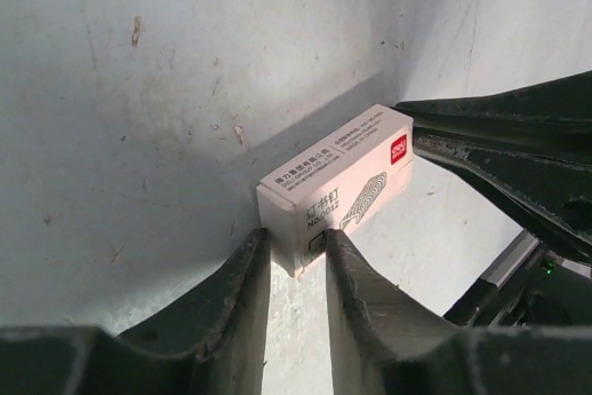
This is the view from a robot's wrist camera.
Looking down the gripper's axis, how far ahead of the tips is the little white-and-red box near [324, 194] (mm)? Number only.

6

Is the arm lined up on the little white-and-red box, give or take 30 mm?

yes

